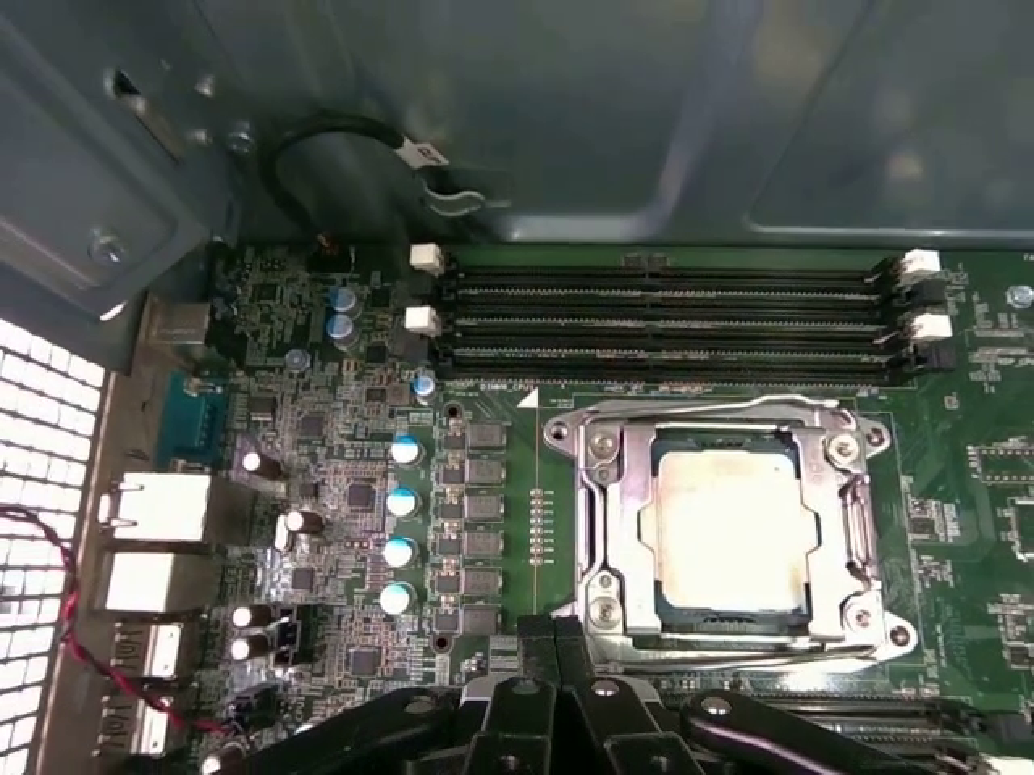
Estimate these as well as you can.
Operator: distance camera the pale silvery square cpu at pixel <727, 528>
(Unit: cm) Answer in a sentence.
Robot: In this image, the depth of the pale silvery square cpu at pixel <727, 528> is roughly 17.6 centimetres.
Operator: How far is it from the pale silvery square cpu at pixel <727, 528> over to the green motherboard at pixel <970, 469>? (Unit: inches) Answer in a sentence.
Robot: The actual distance between the pale silvery square cpu at pixel <727, 528> and the green motherboard at pixel <970, 469> is close to 3.1 inches.
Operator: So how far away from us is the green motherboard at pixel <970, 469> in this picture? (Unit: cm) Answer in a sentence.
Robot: Relative to the camera, the green motherboard at pixel <970, 469> sits at a depth of 18.7 centimetres.
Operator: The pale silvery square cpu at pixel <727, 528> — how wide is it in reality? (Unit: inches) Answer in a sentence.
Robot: The true width of the pale silvery square cpu at pixel <727, 528> is 1.9 inches.
